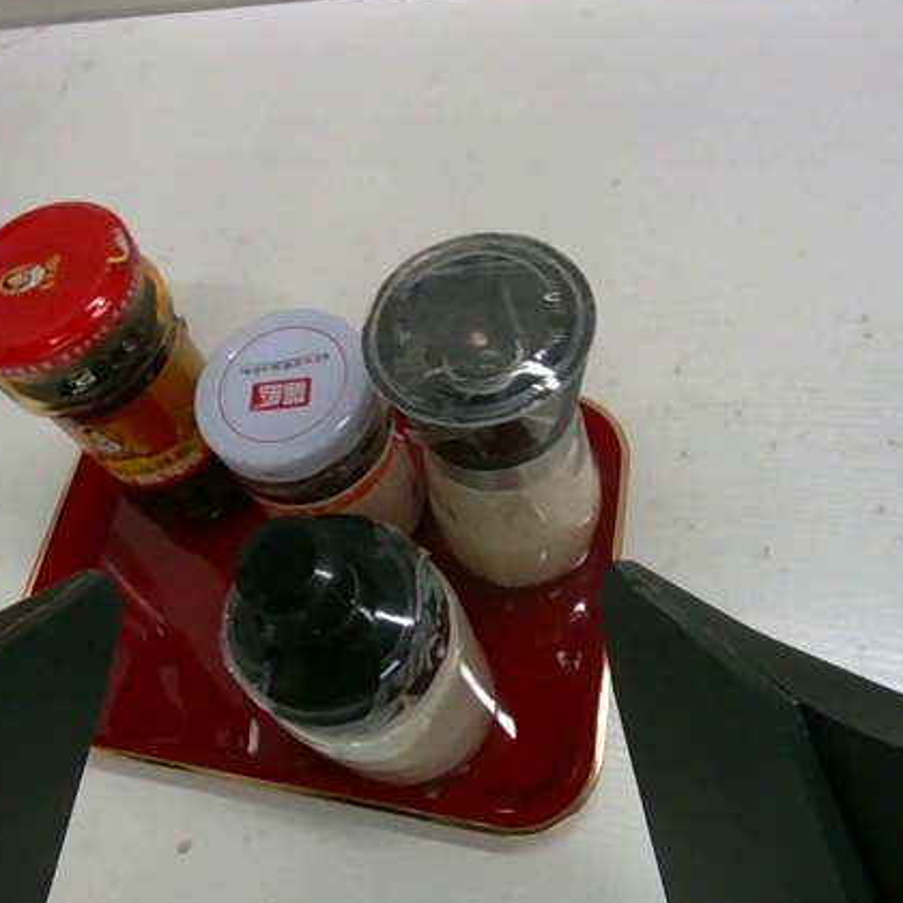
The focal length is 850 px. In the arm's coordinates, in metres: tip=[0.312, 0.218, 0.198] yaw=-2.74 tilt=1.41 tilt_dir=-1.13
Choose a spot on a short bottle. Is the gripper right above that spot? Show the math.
Short bottle: at (349, 641)
Spot straight below the gripper: (492, 776)
Gap right in the picture ≈ -0.019 m
Gap up in the picture ≈ 0.012 m
Picture right, in the arm's axes = (cos(yaw), sin(yaw)) = (cos(-2.74), sin(-2.74)) = (-0.920, -0.391)
Picture up, in the arm's axes = (-sin(yaw), cos(yaw)) = (0.391, -0.920)
Move = gap right × picture right + gap up × picture up = -0.019 × (-0.920, -0.391) + 0.012 × (0.391, -0.920) = (0.022, -0.004) m
Goal = tip + move = (0.312, 0.218) + (0.022, -0.004) = (0.334, 0.214) m
Length of the move = √(0.022² + (-0.004)²) = 0.022 m
Lined up (within 0.02 m)? 0.022 ≥ 0.02, so no
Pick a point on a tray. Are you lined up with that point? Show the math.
Tray: at (177, 710)
Spot straight below the gripper: (492, 776)
Gap right in the picture ≈ -0.123 m
Gap up in the picture ≈ 0.033 m
Picture right, in the arm's axes = (cos(yaw), sin(yaw)) = (cos(-2.74), sin(-2.74)) = (-0.920, -0.391)
Picture up, in the arm's axes = (-sin(yaw), cos(yaw)) = (0.391, -0.920)
Move = gap right × picture right + gap up × picture up = -0.123 × (-0.920, -0.391) + 0.033 × (0.391, -0.920) = (0.126, 0.018) m
Goal = tip + move = (0.312, 0.218) + (0.126, 0.018) = (0.438, 0.236) m
Length of the move = √(0.126² + 0.018²) = 0.127 m
Lined up (within 0.02 m)? 0.127 ≥ 0.02, so no
